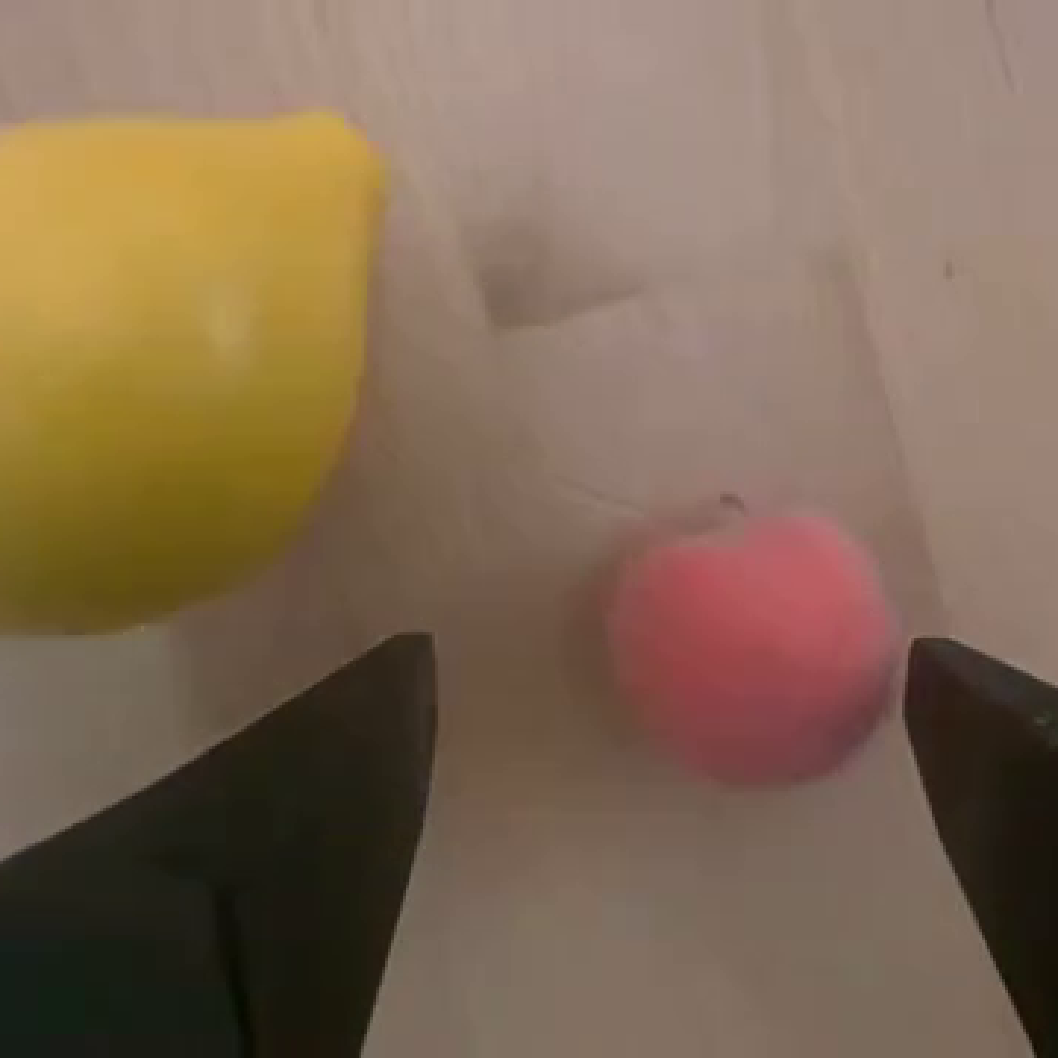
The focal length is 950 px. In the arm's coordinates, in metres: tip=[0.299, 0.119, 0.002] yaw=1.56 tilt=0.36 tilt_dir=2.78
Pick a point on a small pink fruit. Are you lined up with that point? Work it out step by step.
Small pink fruit: at (747, 648)
Going straight down, the gripper lands at: (688, 680)
Gap right in the image ~ 0.006 m
Gap up in the image ~ 0.004 m
Image right, in the arm's axes = (cos(yaw), sin(yaw)) = (cos(1.56), sin(1.56)) = (0.011, 1.000)
Image up, in the arm's axes = (-sin(yaw), cos(yaw)) = (-1.000, 0.011)
Move = gap right * image right + gap up * image up = 0.006 * (0.011, 1.000) + 0.004 * (-1.000, 0.011) = (-0.004, 0.006) m
Target = tip + move = (0.299, 0.119) + (-0.004, 0.006) = (0.295, 0.125) m
Distance to move = sqrt((-0.004)**2 + 0.006**2) = 0.007 m
Lined up (within 0.02 m)? 0.007 < 0.02, so yes
